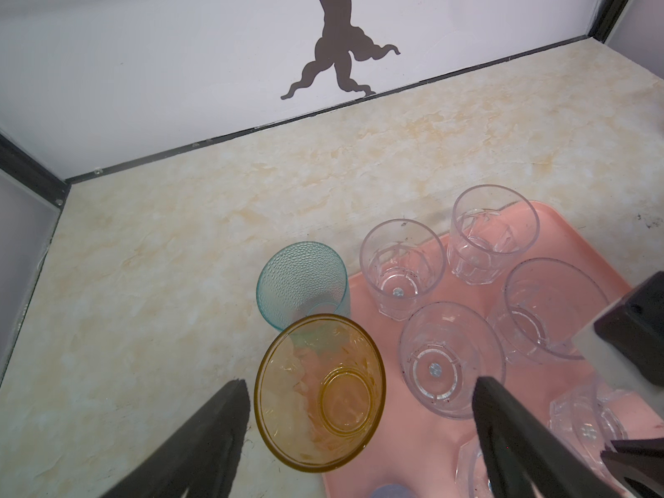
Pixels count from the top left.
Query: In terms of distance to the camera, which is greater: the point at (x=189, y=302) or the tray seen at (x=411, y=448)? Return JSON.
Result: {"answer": "point at (x=189, y=302)"}
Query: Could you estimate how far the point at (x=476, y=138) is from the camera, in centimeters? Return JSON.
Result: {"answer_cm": 45.2}
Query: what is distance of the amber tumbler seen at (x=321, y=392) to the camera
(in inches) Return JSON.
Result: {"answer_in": 11.9}
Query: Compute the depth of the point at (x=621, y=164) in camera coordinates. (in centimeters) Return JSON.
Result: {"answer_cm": 37.8}
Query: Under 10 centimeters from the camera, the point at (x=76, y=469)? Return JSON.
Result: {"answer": false}
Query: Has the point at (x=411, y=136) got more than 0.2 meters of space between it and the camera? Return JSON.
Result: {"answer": true}
